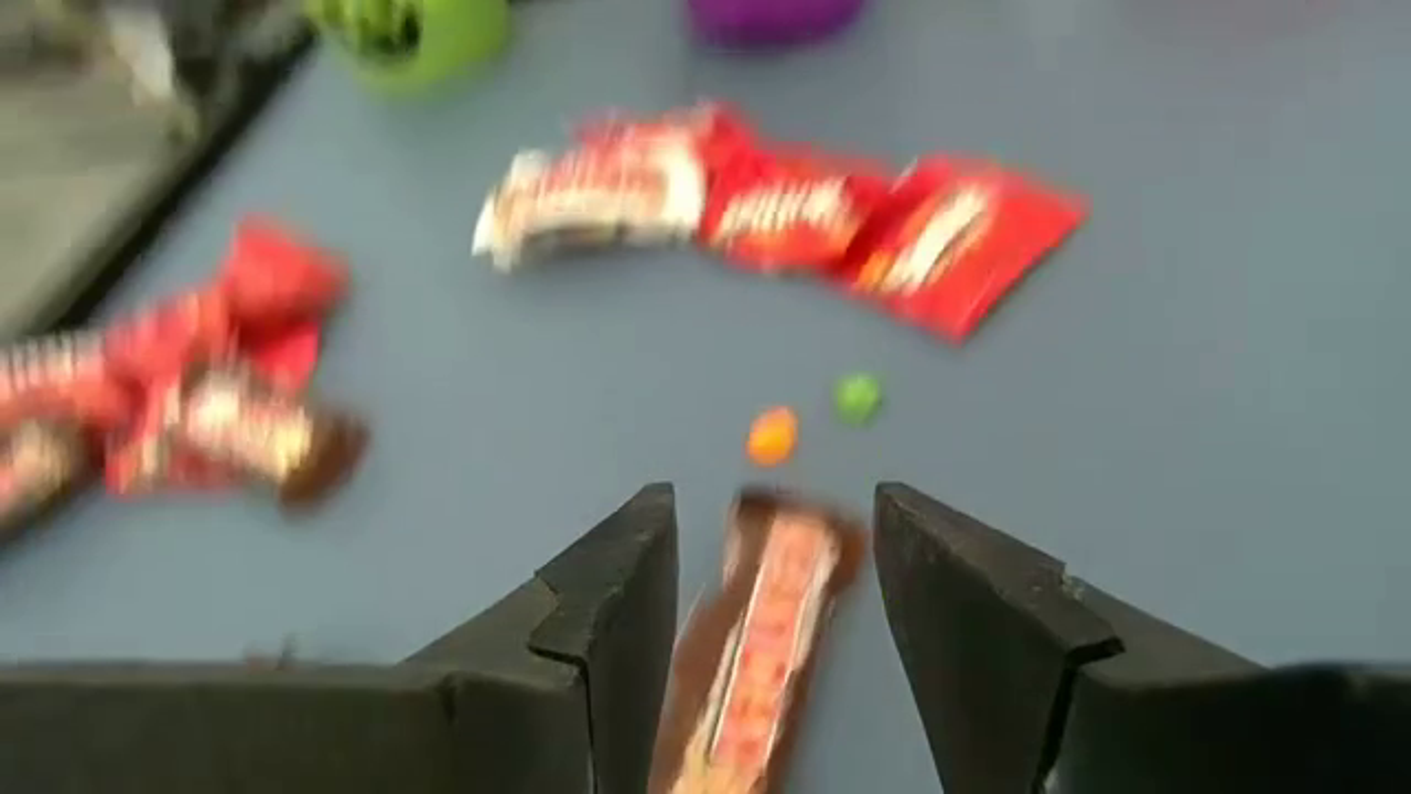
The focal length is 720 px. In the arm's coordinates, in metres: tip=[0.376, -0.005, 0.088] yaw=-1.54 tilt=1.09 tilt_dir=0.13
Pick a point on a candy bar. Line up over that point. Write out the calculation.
Candy bar: at (759, 640)
Going straight down, the gripper lands at: (819, 726)
Gap right in the image ≈ -0.012 m
Gap up in the image ≈ 0.013 m
Image right, in the arm's axes = (cos(yaw), sin(yaw)) = (cos(-1.54), sin(-1.54)) = (0.031, -1.000)
Image up, in the arm's axes = (-sin(yaw), cos(yaw)) = (1.000, 0.031)
Move = gap right × image right + gap up × image up = -0.012 × (0.031, -1.000) + 0.013 × (1.000, 0.031) = (0.013, 0.012) m
Target = tip + move = (0.376, -0.005) + (0.013, 0.012) = (0.389, 0.007) m
Distance to move = √(0.013² + 0.012²) = 0.018 m
Lined up before moving (within 0.02 m)? 0.018 < 0.02, so yes
